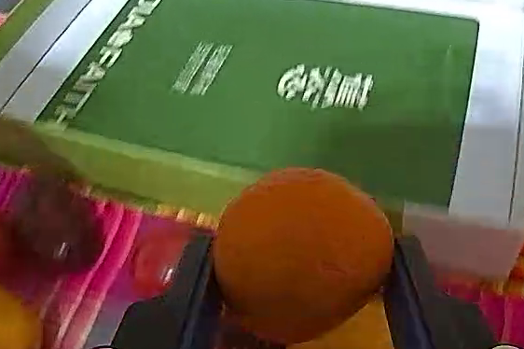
Query: Width of the orange at (x=303, y=245) please. Measure in m. Leave out the unit.
Result: 0.034
Query: What depth does the camera see the orange at (x=303, y=245) at? Measure in m. Leave out the unit.
Result: 0.100
